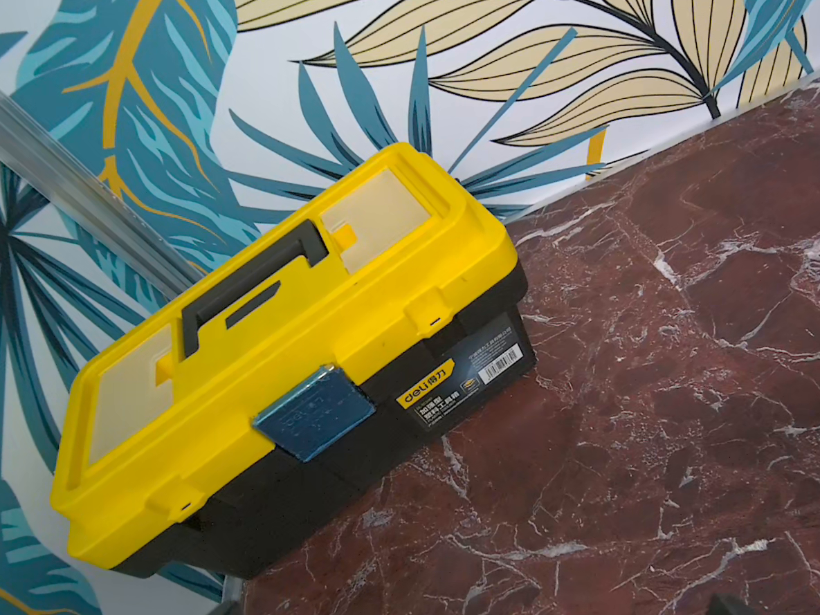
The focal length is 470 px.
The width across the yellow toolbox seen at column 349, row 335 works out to 0.22 m.
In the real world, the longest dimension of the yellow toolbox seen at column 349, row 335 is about 0.35 m.
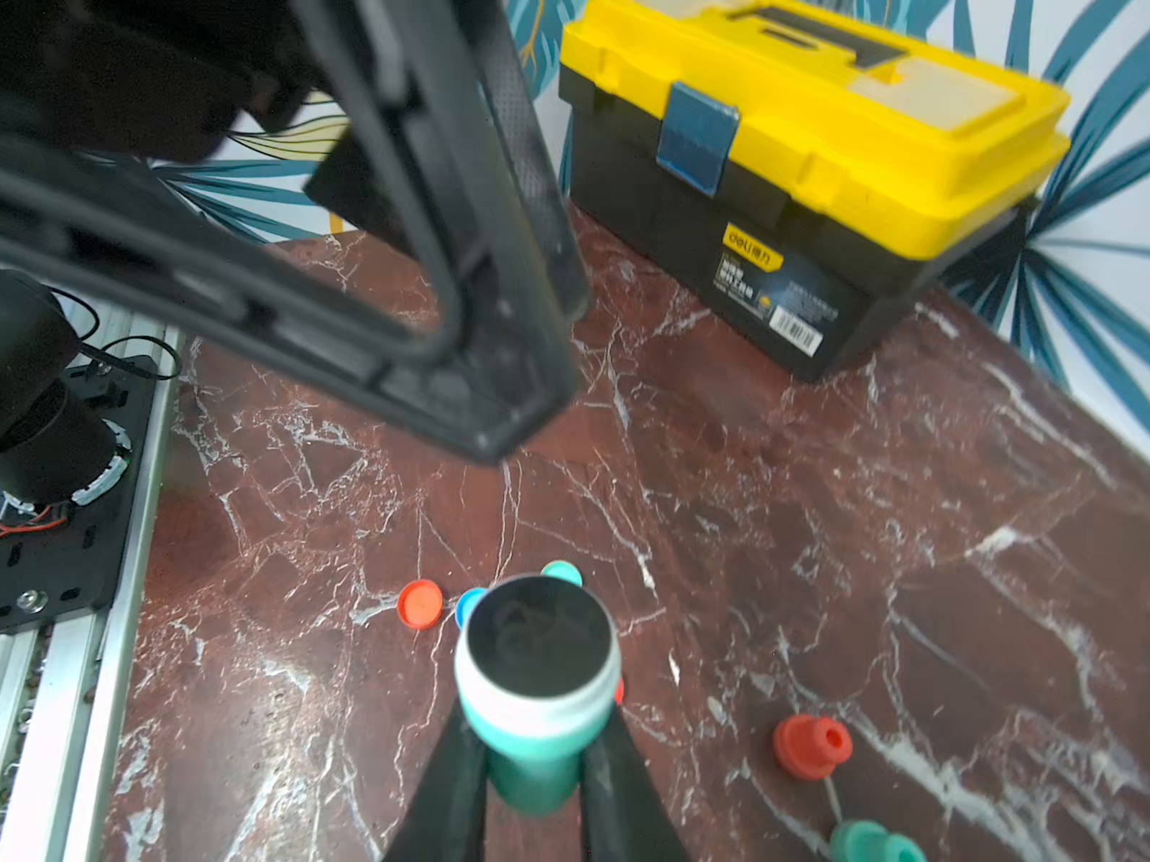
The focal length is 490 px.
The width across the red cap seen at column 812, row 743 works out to 0.04 m.
